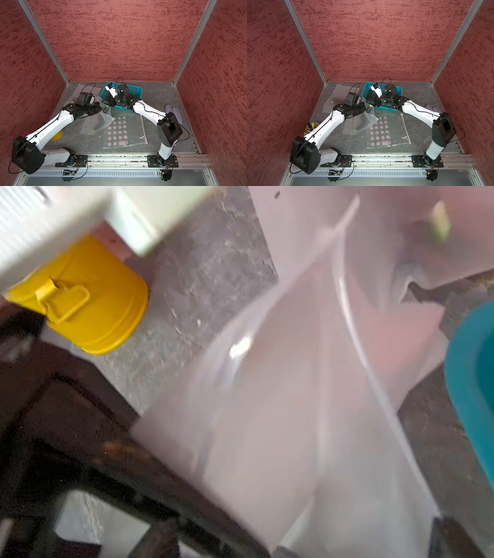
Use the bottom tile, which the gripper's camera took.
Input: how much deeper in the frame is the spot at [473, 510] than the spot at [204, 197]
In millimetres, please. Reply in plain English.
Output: By about 171 millimetres.
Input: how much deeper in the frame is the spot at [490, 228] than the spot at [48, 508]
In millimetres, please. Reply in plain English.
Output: By about 209 millimetres.
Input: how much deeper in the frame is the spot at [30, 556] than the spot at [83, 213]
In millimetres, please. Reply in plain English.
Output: By about 26 millimetres.
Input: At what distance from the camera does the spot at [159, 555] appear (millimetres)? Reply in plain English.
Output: It's 93 millimetres away.
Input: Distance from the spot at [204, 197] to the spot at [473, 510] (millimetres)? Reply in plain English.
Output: They're about 249 millimetres apart.
